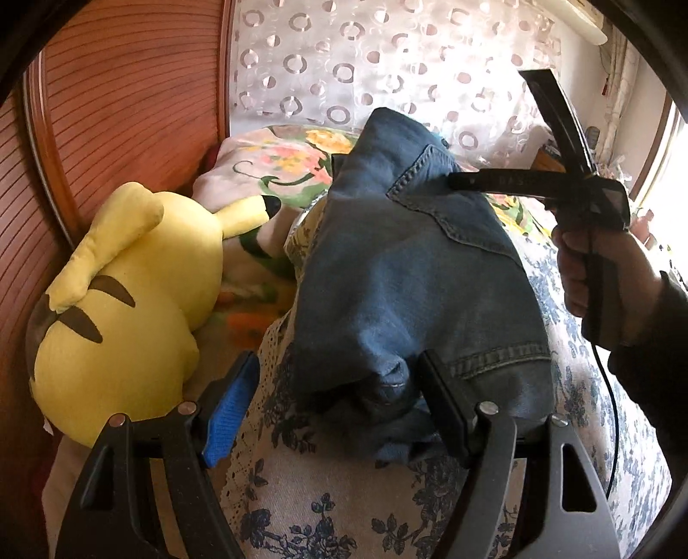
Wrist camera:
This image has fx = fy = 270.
> Depth reading at pixel (275, 507)? [cm] Reply in plain English.
The camera is 8.0 centimeters from pixel (275, 507).
> Which would the camera see as farther away: pixel (237, 211) or pixel (369, 201)? Reply in plain English.
Pixel (237, 211) is farther.
> i need the depth for pixel (182, 190)
[cm] Reply in plain English.
63.1 centimeters.
> Please give distance of pixel (237, 211) from pixel (465, 413). [cm] Reply in plain English.
Looks like 41.6 centimeters.
> Tell me which of pixel (465, 413) and pixel (159, 305) sits nearer to the lens. Reply in plain English.
Looks like pixel (465, 413).
> How far off is pixel (332, 88) from whoever took this picture? [cm] Reply in plain English.
Its depth is about 139.0 centimeters.
